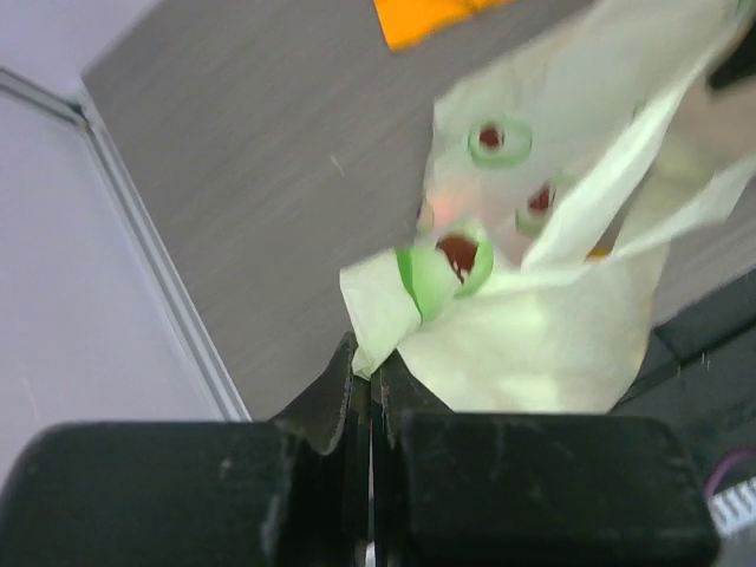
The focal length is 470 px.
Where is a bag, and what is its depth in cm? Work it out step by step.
Location: (581, 152)
Endpoints: (435, 118), (667, 254)
Size in the image = sqrt((667 - 435)^2 + (254 - 118)^2) = 269 px
Actual size ≈ 26.0 cm
Depth = focal length * actual size / size in the image = 470 * 26.0 / 269 = 45.4 cm
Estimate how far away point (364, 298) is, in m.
0.127
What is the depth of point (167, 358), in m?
0.583
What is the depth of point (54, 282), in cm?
50.1
